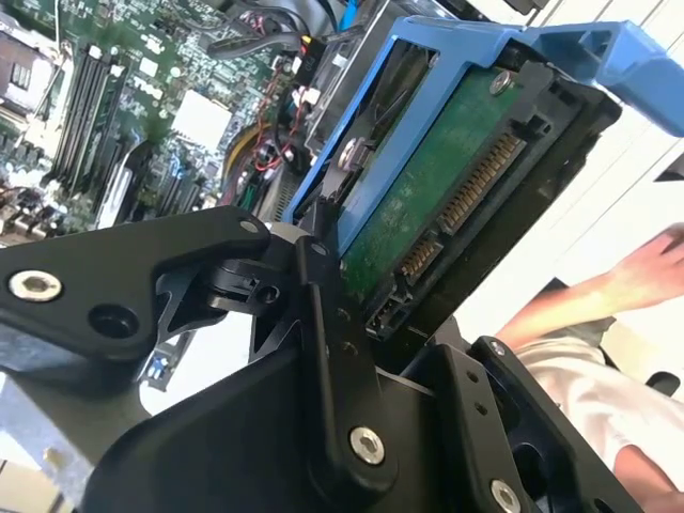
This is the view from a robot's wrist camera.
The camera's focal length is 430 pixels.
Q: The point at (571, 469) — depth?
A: Around 8.8 centimeters.
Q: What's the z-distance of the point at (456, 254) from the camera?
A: Around 10.1 centimeters.
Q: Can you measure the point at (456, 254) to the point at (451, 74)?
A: Around 5.1 centimeters.
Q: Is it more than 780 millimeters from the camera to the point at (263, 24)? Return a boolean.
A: False
